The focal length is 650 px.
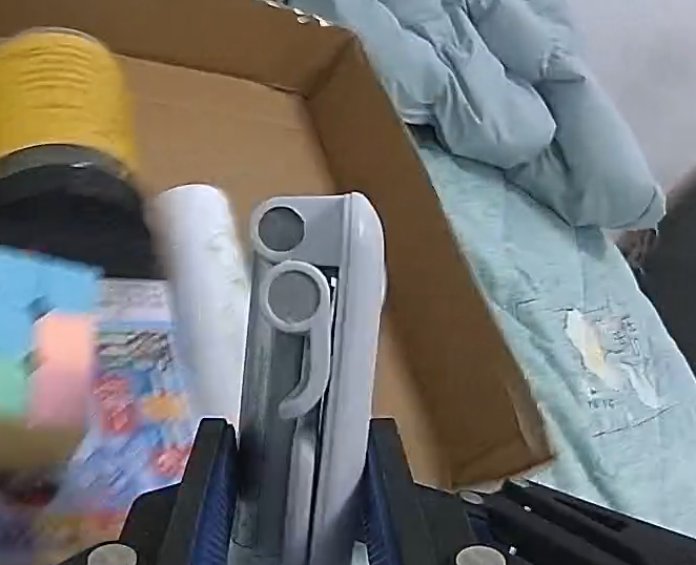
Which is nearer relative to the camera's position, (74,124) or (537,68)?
(74,124)

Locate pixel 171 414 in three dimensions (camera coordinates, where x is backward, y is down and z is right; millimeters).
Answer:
(-286, 61, -80)

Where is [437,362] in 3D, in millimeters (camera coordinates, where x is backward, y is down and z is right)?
(-434, 55, 61)

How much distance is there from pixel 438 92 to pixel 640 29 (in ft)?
4.357

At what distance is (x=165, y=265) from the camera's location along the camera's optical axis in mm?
335

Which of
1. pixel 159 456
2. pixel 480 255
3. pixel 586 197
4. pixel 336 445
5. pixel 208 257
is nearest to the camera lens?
pixel 336 445

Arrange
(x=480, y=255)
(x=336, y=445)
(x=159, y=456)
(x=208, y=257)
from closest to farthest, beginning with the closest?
(x=336, y=445), (x=159, y=456), (x=208, y=257), (x=480, y=255)

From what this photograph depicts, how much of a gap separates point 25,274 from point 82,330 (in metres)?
0.030

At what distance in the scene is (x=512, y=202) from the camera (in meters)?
0.724

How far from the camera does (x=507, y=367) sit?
392 mm

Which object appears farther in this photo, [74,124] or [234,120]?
[234,120]

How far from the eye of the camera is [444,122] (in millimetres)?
659

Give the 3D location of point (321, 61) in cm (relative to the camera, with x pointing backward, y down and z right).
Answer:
(-54.5, -19.4, -2.2)

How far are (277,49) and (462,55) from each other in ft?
0.710

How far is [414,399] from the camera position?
43.6 centimetres

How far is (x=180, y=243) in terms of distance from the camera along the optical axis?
33.8 centimetres

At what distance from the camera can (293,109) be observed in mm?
552

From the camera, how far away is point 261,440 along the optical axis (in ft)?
0.377

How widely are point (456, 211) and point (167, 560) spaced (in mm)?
582

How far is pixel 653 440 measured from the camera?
59.5 cm

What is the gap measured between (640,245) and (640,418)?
2.430 m

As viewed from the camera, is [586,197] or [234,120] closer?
[234,120]

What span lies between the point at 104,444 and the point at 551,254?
1.855 feet
